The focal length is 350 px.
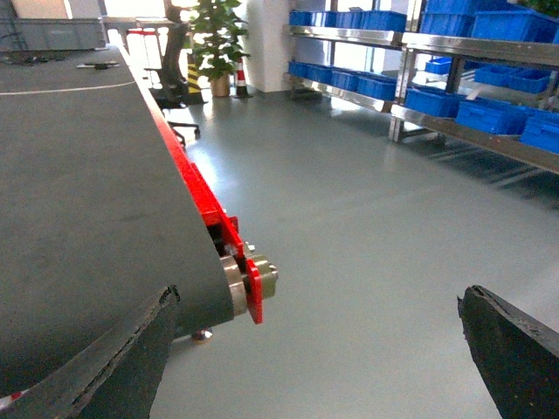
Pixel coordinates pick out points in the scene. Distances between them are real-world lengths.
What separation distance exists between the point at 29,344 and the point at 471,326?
42.9 centimetres

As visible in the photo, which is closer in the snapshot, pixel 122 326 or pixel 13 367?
pixel 122 326

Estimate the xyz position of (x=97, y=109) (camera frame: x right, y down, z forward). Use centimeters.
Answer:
(-60.4, -34.7, 113.0)

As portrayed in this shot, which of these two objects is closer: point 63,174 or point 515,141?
point 63,174

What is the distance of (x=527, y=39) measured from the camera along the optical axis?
2.033 metres

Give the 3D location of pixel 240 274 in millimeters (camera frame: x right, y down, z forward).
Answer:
(-61, 80, 487)

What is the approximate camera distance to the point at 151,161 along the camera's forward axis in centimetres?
76.7

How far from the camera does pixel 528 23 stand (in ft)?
6.502

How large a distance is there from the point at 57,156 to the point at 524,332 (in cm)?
92.3

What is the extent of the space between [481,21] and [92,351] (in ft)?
9.097

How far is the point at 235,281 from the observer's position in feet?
1.502

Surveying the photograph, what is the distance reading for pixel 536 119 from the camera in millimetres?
2137

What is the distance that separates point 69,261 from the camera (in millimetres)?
462

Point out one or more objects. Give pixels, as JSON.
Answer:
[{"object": "bottom shelf", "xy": [463, 133]}]

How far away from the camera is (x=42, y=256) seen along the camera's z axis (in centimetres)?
47.0

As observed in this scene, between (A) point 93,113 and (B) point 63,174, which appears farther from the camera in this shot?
(A) point 93,113

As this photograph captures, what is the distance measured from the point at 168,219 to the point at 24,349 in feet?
0.816

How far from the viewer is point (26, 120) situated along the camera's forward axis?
1031mm
